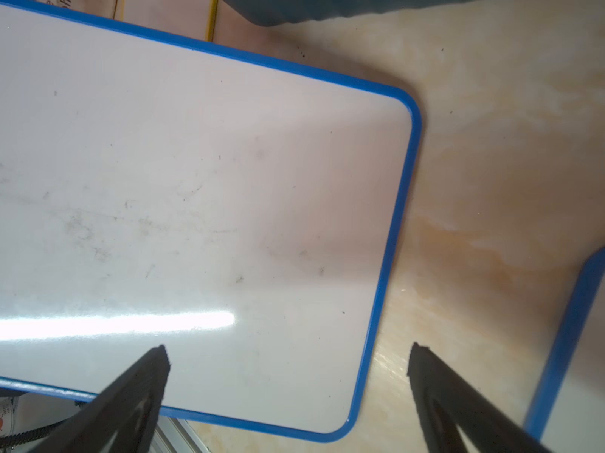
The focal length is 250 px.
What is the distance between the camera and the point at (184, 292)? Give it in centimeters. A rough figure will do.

15

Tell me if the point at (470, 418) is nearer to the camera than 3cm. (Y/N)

N

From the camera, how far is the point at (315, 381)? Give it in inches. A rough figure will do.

7

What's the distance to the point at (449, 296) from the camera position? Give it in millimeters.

149

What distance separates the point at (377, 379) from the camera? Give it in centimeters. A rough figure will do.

17

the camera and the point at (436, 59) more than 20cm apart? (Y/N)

N

